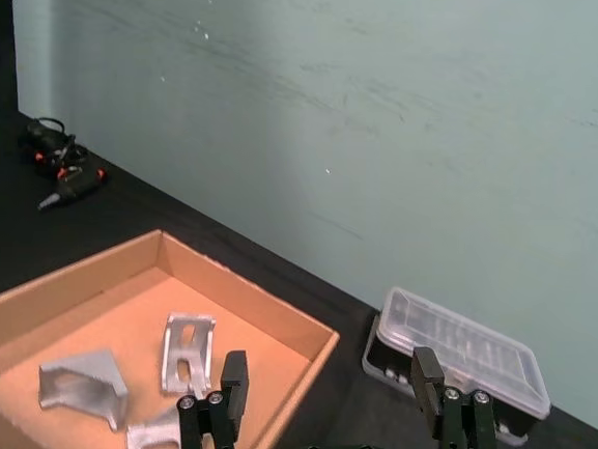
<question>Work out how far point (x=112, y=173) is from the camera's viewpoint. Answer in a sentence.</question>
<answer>It's about 0.549 metres away.</answer>
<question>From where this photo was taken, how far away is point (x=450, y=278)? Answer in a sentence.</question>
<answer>I'd say 0.699 metres.</answer>
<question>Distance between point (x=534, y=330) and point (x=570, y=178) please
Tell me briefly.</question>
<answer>Straight line: 0.252 metres.</answer>
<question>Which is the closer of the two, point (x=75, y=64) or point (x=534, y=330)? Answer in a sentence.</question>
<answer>Point (x=534, y=330) is closer to the camera.</answer>
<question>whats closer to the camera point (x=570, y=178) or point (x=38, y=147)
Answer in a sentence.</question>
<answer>That's point (x=38, y=147).</answer>
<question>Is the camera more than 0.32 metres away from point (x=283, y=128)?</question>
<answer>yes</answer>
